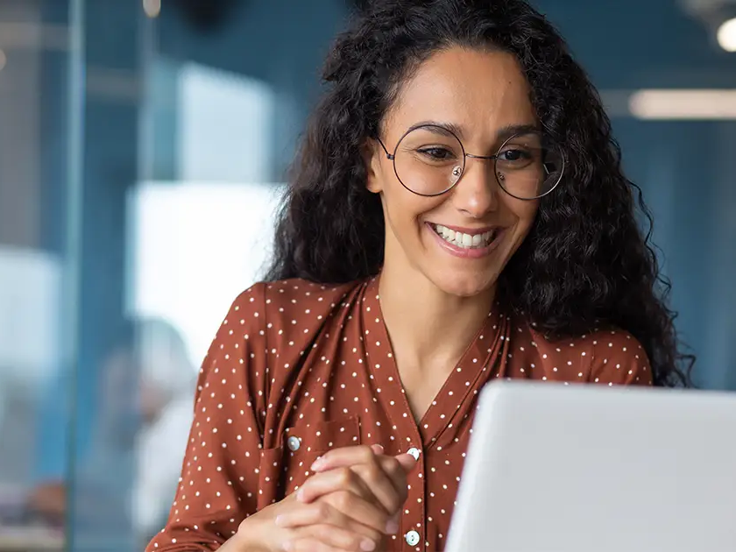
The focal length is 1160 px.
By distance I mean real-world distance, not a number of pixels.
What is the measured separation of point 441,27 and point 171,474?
7.35 feet

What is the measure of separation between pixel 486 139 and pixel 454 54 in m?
0.14

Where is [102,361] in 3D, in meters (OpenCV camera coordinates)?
(-0.80, 0.26, 3.48)

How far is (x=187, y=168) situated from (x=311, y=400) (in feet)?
6.77

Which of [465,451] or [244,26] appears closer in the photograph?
[465,451]

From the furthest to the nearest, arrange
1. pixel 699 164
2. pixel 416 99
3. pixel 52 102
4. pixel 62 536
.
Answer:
pixel 52 102, pixel 62 536, pixel 699 164, pixel 416 99

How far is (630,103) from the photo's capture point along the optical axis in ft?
11.4

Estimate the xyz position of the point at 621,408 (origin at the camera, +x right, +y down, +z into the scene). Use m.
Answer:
(0.15, 0.08, 0.68)

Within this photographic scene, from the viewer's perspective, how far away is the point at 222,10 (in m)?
3.55

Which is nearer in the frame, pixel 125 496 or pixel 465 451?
pixel 465 451

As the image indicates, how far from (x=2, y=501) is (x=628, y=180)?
11.3ft

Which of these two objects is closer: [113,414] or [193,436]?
[193,436]

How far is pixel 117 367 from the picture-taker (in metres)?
3.50

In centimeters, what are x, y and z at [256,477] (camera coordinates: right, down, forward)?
(-15, 27, 158)

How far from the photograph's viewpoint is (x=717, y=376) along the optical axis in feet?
11.5

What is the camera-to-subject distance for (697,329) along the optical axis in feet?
11.4

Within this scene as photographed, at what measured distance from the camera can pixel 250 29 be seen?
3.56 metres

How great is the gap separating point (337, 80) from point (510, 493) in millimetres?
1158

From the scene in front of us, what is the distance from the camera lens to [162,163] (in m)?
3.57

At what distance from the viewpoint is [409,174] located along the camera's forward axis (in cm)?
154

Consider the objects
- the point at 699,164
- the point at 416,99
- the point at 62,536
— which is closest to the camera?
the point at 416,99

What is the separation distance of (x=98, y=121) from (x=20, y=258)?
1.83 metres

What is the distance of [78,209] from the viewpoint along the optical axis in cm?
345
